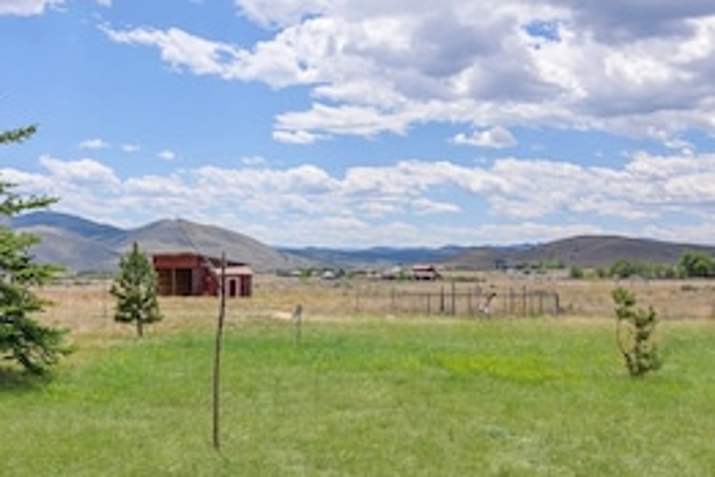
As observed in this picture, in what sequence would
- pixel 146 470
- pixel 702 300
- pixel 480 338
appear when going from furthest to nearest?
pixel 702 300, pixel 480 338, pixel 146 470

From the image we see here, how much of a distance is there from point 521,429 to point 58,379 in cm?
1009

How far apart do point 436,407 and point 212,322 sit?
20.6 meters

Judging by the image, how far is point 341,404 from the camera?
1765cm

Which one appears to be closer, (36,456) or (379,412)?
(36,456)

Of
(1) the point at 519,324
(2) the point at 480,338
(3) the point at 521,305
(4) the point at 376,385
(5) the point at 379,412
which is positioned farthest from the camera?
(3) the point at 521,305

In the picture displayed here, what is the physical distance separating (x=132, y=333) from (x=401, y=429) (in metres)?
17.6

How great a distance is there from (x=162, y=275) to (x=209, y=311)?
55.9 feet

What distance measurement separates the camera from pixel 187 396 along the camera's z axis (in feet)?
59.5

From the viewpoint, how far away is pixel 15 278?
1996 centimetres

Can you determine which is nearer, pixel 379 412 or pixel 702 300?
pixel 379 412

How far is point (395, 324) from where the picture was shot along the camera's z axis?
3621 centimetres

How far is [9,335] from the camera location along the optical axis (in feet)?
63.5

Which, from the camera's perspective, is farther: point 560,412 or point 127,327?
point 127,327

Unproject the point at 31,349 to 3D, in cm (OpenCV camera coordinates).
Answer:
(-725, 247, 2028)

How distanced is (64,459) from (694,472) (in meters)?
8.65

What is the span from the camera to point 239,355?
24.7 meters

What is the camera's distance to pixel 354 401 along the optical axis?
17966mm

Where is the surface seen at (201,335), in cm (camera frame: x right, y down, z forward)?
(-507, 314, 2978)

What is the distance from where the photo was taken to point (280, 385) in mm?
19649

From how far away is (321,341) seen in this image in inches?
1145

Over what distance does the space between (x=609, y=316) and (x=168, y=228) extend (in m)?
28.4

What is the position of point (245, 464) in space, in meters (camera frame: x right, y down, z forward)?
(-1.57, 3.13, 12.84)
